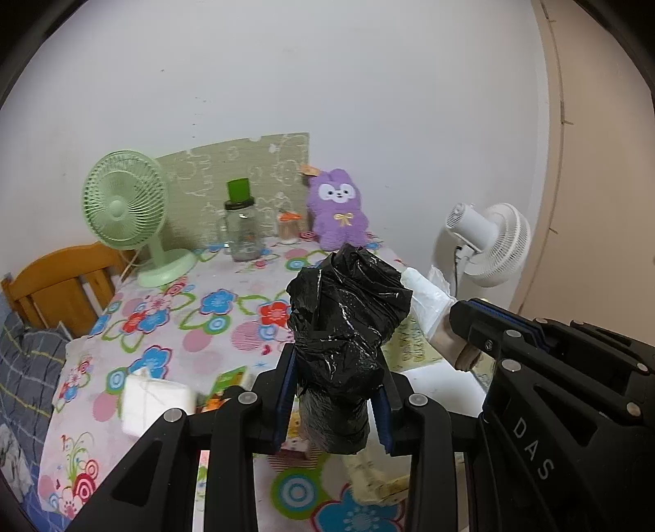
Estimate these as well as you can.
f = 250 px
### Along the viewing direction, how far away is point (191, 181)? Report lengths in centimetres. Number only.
55.6

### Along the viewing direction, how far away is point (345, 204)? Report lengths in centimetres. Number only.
57.8

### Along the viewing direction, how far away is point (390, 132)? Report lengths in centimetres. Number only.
60.9

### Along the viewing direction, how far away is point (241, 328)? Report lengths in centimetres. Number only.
37.3

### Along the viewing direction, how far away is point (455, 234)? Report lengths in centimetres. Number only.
67.2

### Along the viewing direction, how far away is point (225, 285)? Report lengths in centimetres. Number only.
48.1

